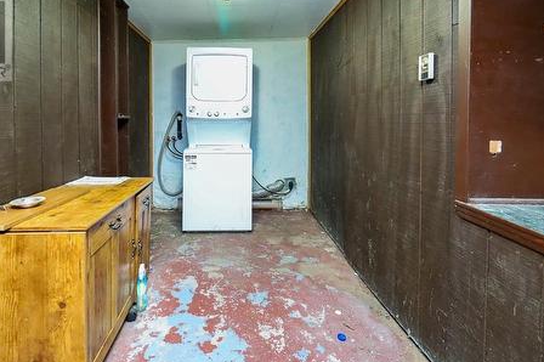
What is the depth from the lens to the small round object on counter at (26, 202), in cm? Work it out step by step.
Edges: (8, 205), (45, 199)
Physical size parallel to the image plane ≈ 15.4 cm
Size in pixels = √((45 - 8)² + (205 - 199)²) = 37 px
Focal length ≈ 420 px
Distance = focal length · physical size / size in pixels = 420 · 15.4 / 37 = 174.8 cm
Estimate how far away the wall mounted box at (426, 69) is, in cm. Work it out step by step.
Edges: (426, 52), (426, 81)
Physical size parallel to the image plane ≈ 12.3 cm
Size in pixels = 81 - 52 = 29 px
Distance = focal length · physical size / size in pixels = 420 · 12.3 / 29 = 178.1 cm
